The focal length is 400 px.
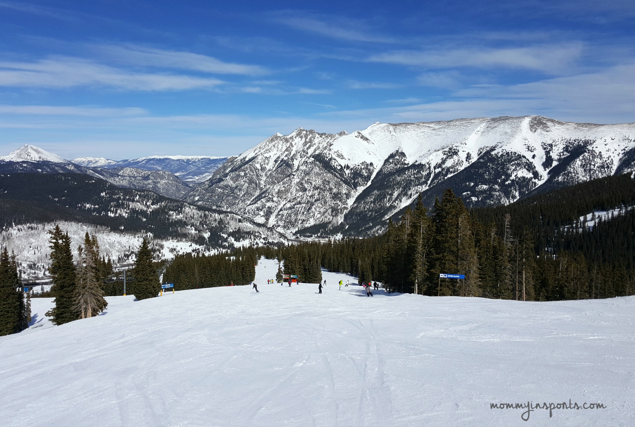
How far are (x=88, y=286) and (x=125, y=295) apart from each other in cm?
3724

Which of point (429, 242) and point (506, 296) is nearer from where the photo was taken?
point (429, 242)

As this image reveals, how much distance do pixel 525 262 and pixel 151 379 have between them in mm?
55833

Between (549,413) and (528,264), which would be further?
(528,264)

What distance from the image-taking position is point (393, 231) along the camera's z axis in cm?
6825

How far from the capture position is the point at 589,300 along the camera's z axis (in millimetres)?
28453

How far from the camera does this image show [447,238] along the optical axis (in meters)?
43.1

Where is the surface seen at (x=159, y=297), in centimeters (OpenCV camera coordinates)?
(-2172, 1149, 5544)

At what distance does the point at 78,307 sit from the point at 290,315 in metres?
29.5

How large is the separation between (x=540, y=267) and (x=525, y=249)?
1947 centimetres

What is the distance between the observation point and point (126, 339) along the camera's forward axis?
80.9ft

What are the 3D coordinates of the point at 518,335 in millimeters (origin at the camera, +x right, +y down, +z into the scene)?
(9287, 5646, 18609)

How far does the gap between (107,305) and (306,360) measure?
4317cm

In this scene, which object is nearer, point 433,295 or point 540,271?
point 433,295

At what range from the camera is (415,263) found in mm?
45125

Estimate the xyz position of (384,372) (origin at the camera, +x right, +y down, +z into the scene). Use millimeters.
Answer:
(2351, 5564, 14109)

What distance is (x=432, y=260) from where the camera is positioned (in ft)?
147

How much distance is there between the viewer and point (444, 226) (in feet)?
145

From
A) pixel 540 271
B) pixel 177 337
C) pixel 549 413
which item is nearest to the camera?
pixel 549 413

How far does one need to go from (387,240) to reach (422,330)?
5578 cm

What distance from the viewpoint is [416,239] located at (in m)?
46.2

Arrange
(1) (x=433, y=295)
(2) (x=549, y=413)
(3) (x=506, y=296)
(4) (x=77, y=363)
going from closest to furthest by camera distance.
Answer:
(2) (x=549, y=413) < (4) (x=77, y=363) < (1) (x=433, y=295) < (3) (x=506, y=296)

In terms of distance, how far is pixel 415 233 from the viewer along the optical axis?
46.8 m
